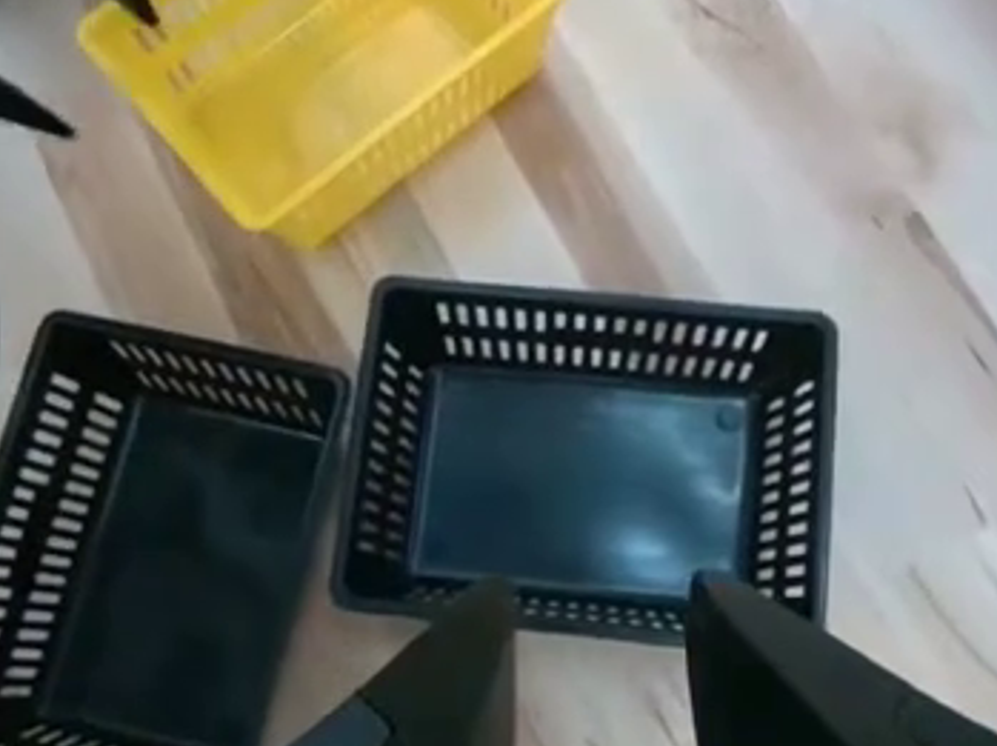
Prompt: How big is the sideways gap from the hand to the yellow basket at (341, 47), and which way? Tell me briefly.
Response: Estimate: 0.082 metres left.

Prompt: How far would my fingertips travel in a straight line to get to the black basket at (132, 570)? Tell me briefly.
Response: 0.289 metres in a straight line.

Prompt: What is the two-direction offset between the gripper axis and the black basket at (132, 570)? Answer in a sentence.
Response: It's 0.154 metres left and 0.109 metres down.

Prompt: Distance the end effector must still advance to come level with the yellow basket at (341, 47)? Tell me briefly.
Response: Still 0.336 metres.

